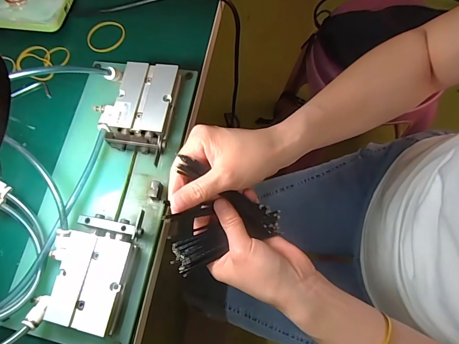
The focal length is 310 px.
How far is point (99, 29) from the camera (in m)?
0.369
